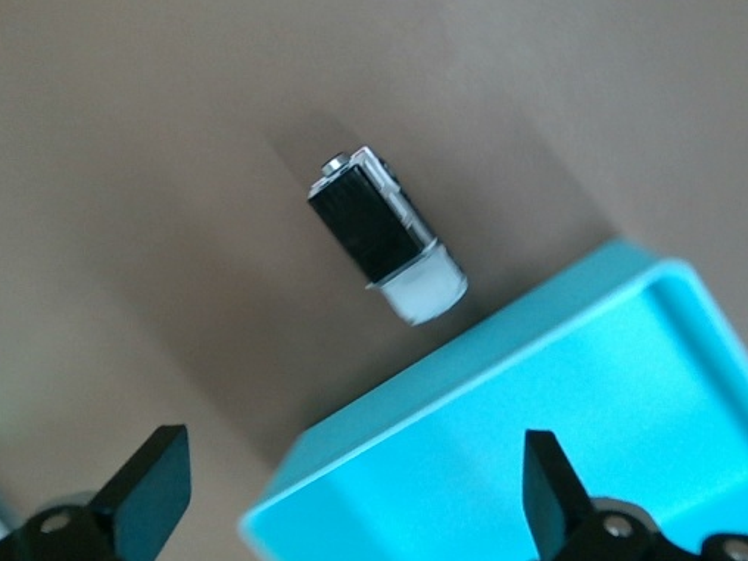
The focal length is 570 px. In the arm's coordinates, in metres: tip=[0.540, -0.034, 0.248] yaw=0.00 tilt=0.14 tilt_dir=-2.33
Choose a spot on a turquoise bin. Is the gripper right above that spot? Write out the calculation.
Turquoise bin: at (617, 358)
Going straight down, the gripper lands at: (411, 259)
Error right in the picture ≈ 0.149 m
Error up in the picture ≈ -0.088 m
Picture right, in the arm's axes = (cos(yaw), sin(yaw)) = (cos(0.00), sin(0.00)) = (1.000, 0.000)
Picture up, in the arm's axes = (-sin(yaw), cos(yaw)) = (0.000, 1.000)
Move = error right × picture right + error up × picture up = 0.149 × (1.000, 0.000) + (-0.088) × (0.000, 1.000) = (0.149, -0.088) m
Goal = tip + move = (0.540, -0.034) + (0.149, -0.088) = (0.689, -0.122) m
Length of the move = √(0.149² + (-0.088)²) = 0.173 m
Lined up (within 0.02 m)? 0.173 ≥ 0.02, so no
